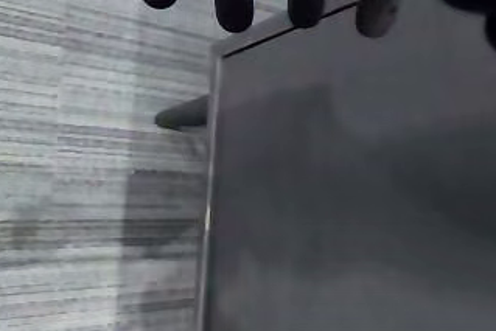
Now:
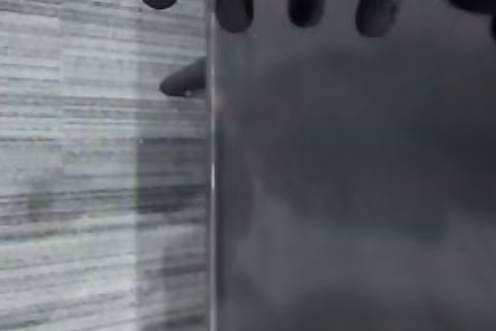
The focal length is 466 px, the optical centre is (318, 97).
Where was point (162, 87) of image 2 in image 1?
[157, 120]
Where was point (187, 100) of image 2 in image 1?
[181, 133]
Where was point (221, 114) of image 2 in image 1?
[222, 155]
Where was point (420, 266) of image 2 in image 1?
[420, 328]
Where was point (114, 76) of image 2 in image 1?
[110, 107]
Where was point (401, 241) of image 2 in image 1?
[403, 302]
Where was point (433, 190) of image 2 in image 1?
[436, 256]
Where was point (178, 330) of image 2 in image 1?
out of view
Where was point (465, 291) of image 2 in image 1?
out of view
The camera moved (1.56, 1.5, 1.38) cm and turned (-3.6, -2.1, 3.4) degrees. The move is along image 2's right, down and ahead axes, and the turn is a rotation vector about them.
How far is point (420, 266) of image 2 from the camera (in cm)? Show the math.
Match in image 1: (420, 328)
Lens distortion: small
Corrected for the turn = (420, 328) rotated by (3.6, 2.1, -3.4) degrees = (447, 288)
Parallax in x = 447 − 420 = 27 px
Pixels from centre = 447 − 318 = 129 px
Depth = (focal length × move right − pixels from centre × move ahead) / parallax = (466 × 1.56 − 129 × 1.38) / 27 = (726.96 − 178.02) / 27 = 548.94 / 27 = 20.3 cm
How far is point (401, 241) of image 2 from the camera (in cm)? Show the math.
Match in image 1: (403, 302)
Lens distortion: small
Corrected for the turn = (403, 302) rotated by (3.6, 2.1, -3.4) degrees = (429, 264)
Parallax in x = 429 − 401 = 28 px
Pixels from centre = 429 − 318 = 111 px
Depth = (focal length × move right − pixels from centre × move ahead) / parallax = (466 × 1.56 − 111 × 1.38) / 28 = (726.96 − 153.18) / 28 = 573.78 / 28 = 20.5 cm
